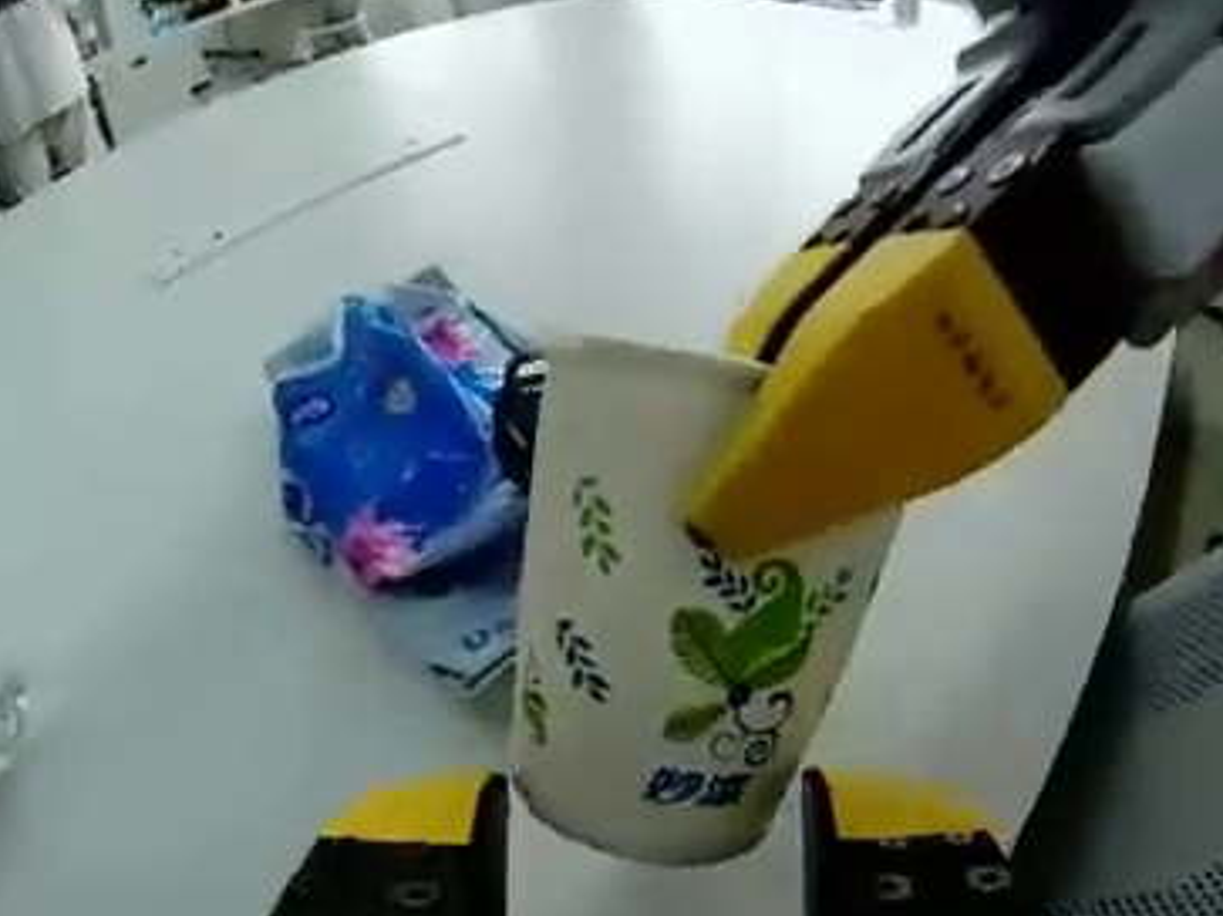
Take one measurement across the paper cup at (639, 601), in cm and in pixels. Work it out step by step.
Real size ≈ 5.4 cm
Edges: (520, 588), (858, 626)
Size in pixels = √((858 - 520)² + (626 - 588)²) = 340 px
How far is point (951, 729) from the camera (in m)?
0.199
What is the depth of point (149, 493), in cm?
26.8
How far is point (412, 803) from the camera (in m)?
0.091
